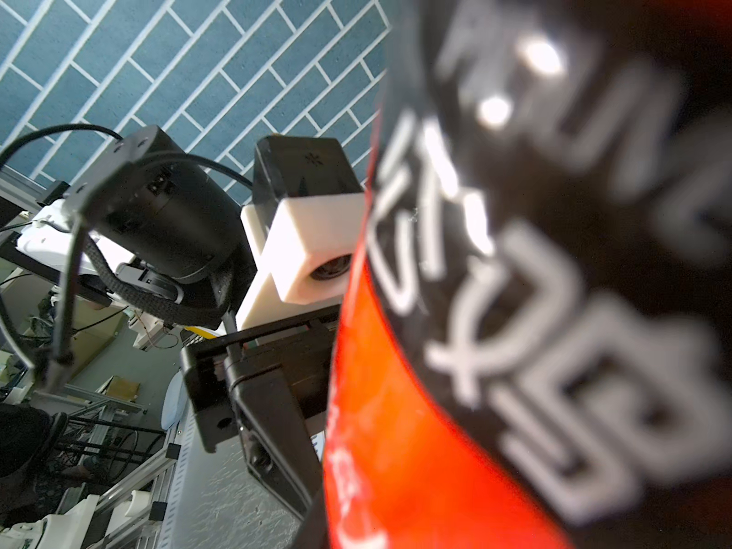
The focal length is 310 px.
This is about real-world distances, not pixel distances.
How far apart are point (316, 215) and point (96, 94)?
0.623 metres

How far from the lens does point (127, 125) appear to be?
0.547 m

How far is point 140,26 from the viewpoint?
1.575 ft

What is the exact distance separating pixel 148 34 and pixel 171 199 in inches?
20.02

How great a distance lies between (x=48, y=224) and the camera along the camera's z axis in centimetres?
29.0

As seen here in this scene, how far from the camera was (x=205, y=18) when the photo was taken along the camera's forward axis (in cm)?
48.5

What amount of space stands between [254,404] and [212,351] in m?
0.024

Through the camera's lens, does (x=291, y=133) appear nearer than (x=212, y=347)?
No

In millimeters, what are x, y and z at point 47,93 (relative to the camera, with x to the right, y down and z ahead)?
(-460, -247, 509)

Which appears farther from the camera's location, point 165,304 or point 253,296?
point 165,304

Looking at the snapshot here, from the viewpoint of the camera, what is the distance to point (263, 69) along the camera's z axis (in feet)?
1.740

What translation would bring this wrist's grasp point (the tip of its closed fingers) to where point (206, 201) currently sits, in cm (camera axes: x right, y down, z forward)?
(-7.9, -8.5, 5.7)

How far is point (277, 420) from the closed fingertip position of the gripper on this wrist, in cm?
4.6

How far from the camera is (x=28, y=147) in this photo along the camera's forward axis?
0.556 m

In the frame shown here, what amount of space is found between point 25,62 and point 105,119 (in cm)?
9.0

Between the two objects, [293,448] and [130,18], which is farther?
[130,18]

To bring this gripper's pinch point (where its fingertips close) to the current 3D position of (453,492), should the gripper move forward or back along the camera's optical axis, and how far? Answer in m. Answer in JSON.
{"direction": "back", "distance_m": 0.052}

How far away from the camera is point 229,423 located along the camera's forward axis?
0.400 feet

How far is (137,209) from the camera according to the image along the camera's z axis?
0.131m

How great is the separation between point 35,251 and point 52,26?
0.369 m

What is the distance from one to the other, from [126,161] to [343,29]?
1.661ft

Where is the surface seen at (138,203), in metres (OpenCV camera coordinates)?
(-0.088, -0.026, 0.130)

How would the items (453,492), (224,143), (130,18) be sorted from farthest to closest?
1. (224,143)
2. (130,18)
3. (453,492)

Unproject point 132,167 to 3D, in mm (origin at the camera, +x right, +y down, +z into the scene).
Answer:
(-88, -38, 129)

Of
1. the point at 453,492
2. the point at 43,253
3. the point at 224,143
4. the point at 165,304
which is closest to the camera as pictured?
the point at 453,492

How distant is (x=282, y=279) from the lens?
98mm
